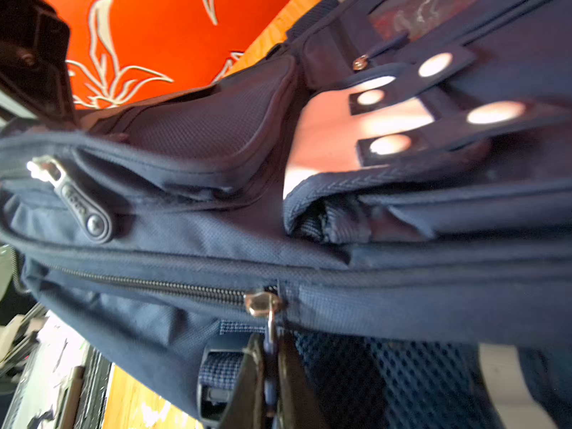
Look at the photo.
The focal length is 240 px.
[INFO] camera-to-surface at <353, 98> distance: 14.1 centimetres
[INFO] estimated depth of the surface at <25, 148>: 8.4 centimetres
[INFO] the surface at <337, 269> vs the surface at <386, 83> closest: The surface at <337, 269>
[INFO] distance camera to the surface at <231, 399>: 6.3 centimetres
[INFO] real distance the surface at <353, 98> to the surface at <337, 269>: 10.3 centimetres
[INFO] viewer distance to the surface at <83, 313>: 13.2 centimetres
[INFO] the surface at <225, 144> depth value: 10.5 centimetres
